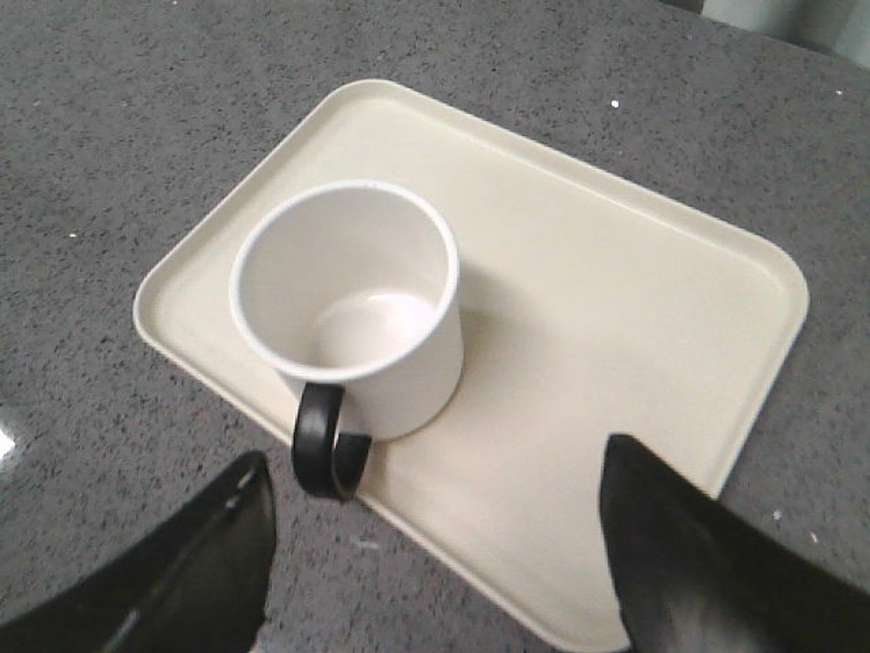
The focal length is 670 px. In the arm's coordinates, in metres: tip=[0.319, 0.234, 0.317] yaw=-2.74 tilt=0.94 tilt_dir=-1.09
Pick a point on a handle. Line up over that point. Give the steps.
Handle: pixel (328, 456)
Where the gripper would land: (504, 644)
Gap right in the picture ≈ -0.058 m
Gap up in the picture ≈ 0.057 m
Picture right, in the arm's axes = (cos(yaw), sin(yaw)) = (cos(-2.74), sin(-2.74)) = (-0.920, -0.391)
Picture up, in the arm's axes = (-sin(yaw), cos(yaw)) = (0.391, -0.920)
Move = gap right · picture right + gap up · picture up = -0.058 · (-0.920, -0.391) + 0.057 · (0.391, -0.920) = (0.076, -0.030) m
Goal = tip + move = (0.319, 0.234) + (0.076, -0.030) = (0.395, 0.204) m
Length of the move = √(0.076² + (-0.030)²) = 0.082 m
Lined up already (within 0.02 m)? 0.082 ≥ 0.02, so no
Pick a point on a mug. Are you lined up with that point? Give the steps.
Mug: pixel (345, 278)
Where the gripper would land: (504, 644)
Gap right in the picture ≈ -0.066 m
Gap up in the picture ≈ 0.166 m
Picture right, in the arm's axes = (cos(yaw), sin(yaw)) = (cos(-2.74), sin(-2.74)) = (-0.920, -0.391)
Picture up, in the arm's axes = (-sin(yaw), cos(yaw)) = (0.391, -0.920)
Move = gap right · picture right + gap up · picture up = -0.066 · (-0.920, -0.391) + 0.166 · (0.391, -0.920) = (0.126, -0.127) m
Goal = tip + move = (0.319, 0.234) + (0.126, -0.127) = (0.445, 0.107) m
Length of the move = √(0.126² + (-0.127)²) = 0.179 m
Lined up (within 0.02 m)? 0.179 ≥ 0.02, so no
